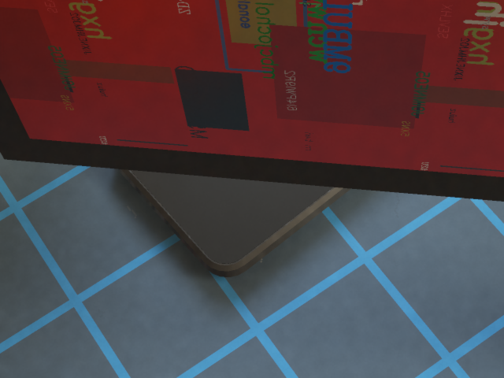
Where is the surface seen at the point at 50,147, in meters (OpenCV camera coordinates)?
(-0.043, -0.009, 0.218)

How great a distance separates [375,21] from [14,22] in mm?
63

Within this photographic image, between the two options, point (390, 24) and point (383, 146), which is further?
point (383, 146)

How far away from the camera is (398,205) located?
0.359 meters

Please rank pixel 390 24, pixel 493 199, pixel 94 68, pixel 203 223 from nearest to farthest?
pixel 390 24 → pixel 94 68 → pixel 493 199 → pixel 203 223

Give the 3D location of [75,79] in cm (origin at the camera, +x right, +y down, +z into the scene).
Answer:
(-3.3, -2.1, 19.2)

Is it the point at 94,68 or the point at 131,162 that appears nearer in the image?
the point at 94,68

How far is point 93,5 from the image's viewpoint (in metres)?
0.172

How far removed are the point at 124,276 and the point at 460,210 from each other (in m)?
0.119

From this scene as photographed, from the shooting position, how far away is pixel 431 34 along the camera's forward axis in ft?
0.545

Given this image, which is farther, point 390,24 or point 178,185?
point 178,185

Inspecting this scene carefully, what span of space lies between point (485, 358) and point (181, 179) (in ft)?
0.394

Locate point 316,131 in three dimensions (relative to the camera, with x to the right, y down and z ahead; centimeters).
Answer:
(1.2, -1.1, 19.7)

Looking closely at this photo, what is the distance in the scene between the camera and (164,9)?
0.170m

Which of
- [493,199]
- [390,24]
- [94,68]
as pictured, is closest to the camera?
[390,24]

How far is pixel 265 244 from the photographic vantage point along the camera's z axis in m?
0.347

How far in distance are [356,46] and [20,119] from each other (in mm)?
76

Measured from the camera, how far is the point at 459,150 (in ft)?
0.645

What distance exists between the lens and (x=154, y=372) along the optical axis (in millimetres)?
336

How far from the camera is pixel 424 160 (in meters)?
0.201

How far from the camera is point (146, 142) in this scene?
0.210m

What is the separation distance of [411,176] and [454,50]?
0.044 metres

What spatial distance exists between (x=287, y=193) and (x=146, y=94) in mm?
166
